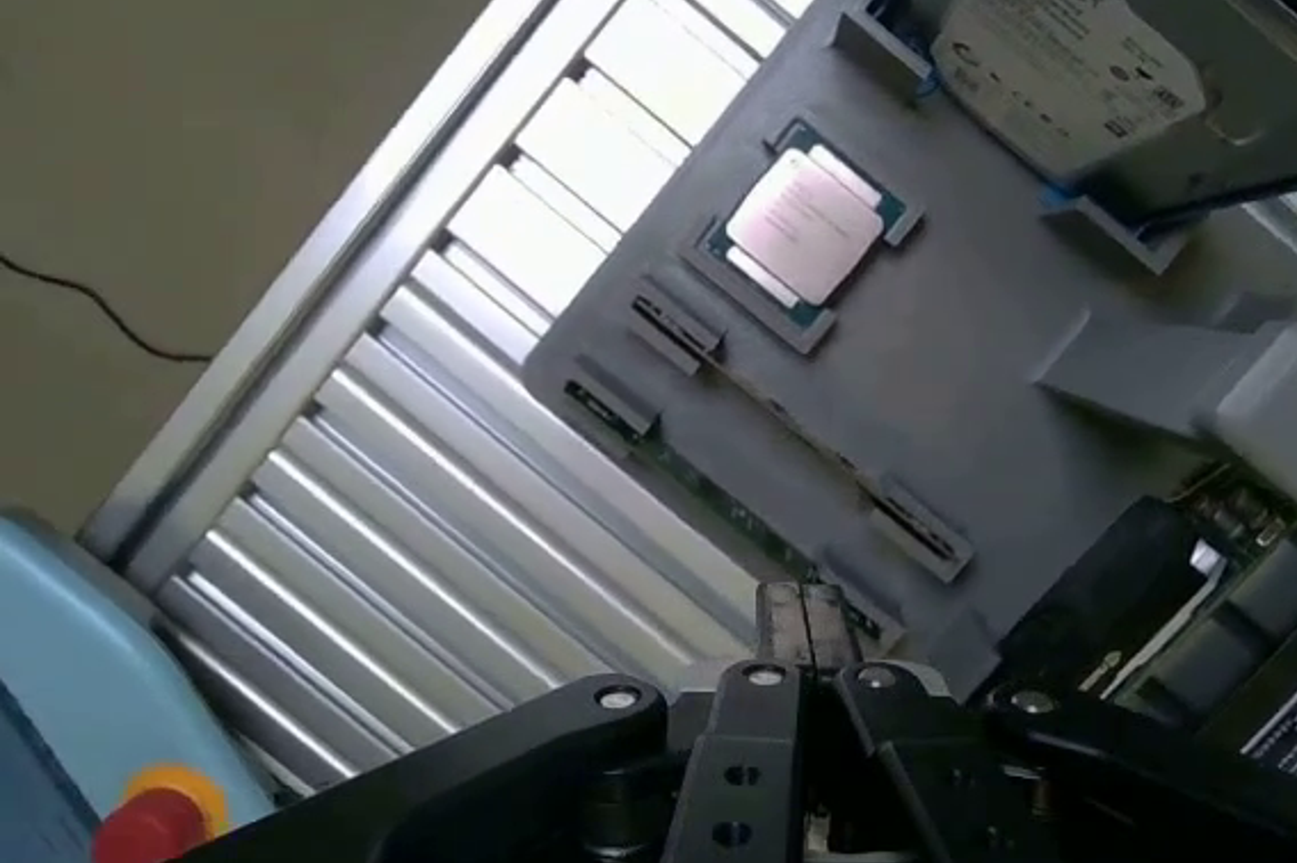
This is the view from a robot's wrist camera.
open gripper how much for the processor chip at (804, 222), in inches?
1.7 inches
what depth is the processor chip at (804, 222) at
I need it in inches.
11.8 inches
